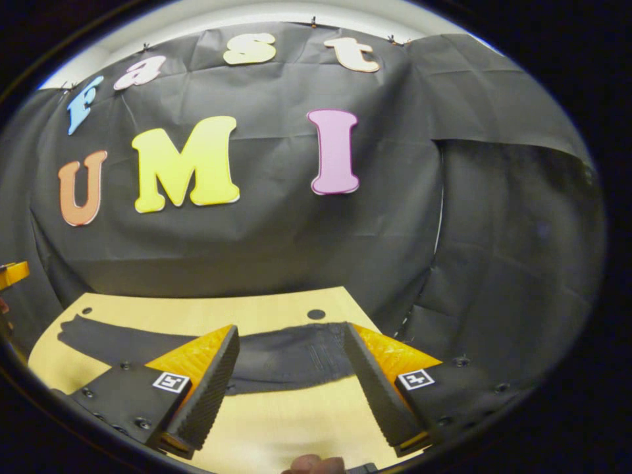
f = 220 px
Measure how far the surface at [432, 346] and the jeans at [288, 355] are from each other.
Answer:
30.4 inches
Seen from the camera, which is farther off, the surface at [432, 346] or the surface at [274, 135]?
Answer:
That's the surface at [432, 346].
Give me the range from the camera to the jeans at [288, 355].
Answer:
Roughly 15.6 inches.
